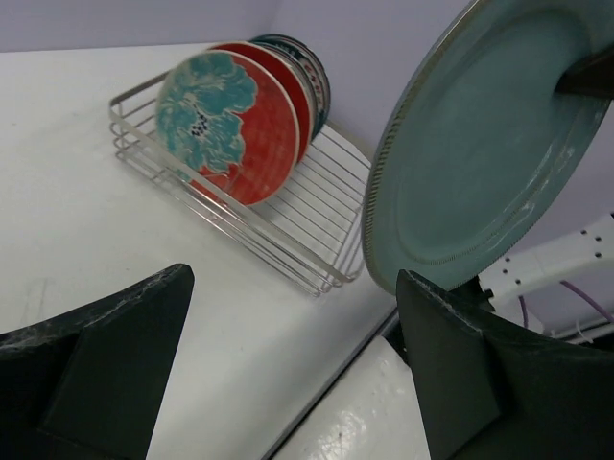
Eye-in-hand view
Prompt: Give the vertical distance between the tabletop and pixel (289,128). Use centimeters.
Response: Approx. 17.7 centimeters.

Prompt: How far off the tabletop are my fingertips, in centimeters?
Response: Approx. 34.9 centimeters.

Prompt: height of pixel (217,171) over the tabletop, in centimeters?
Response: Approx. 5.6 centimeters.

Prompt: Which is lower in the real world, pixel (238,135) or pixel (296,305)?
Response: Pixel (296,305).

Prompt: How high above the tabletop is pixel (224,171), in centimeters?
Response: Approx. 6.2 centimeters.

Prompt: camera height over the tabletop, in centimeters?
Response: Approx. 46.6 centimeters.

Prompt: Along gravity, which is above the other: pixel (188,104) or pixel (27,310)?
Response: Pixel (188,104).

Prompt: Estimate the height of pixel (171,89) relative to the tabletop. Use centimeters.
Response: Approx. 12.4 centimeters.

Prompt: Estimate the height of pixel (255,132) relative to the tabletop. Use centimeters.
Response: Approx. 13.8 centimeters.

